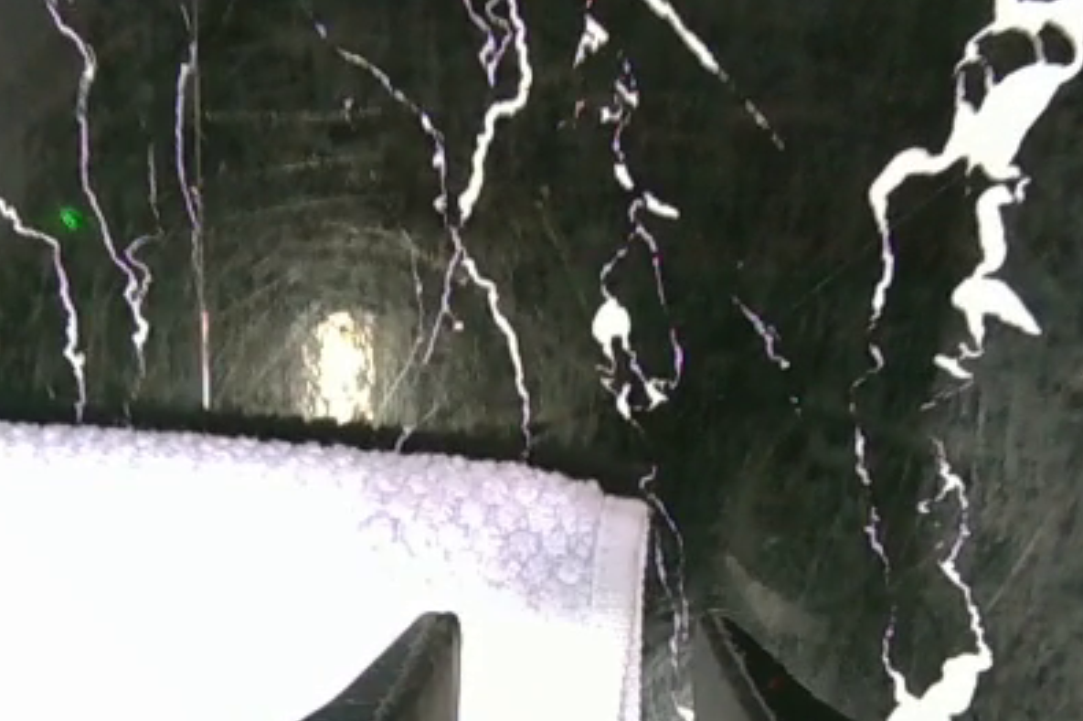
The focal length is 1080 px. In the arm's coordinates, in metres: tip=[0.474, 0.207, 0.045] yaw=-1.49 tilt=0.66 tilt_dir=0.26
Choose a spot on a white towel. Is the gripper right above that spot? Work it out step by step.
White towel: at (6, 629)
Going straight down, the gripper lands at: (600, 581)
Error right in the picture: about -0.107 m
Error up in the picture: about -0.011 m
Picture right, in the arm's axes = (cos(yaw), sin(yaw)) = (cos(-1.49), sin(-1.49)) = (0.081, -0.997)
Picture up, in the arm's axes = (-sin(yaw), cos(yaw)) = (0.997, 0.081)
Move = error right * picture right + error up * picture up = -0.107 * (0.081, -0.997) + (-0.011) * (0.997, 0.081) = (-0.020, 0.106) m
New position = tip + move = (0.474, 0.207) + (-0.020, 0.106) = (0.454, 0.313) m
Length of the move = sqrt((-0.020)^2 + 0.106^2) = 0.108 m
Lined up (within 0.02 m)? 0.108 >= 0.02, so no
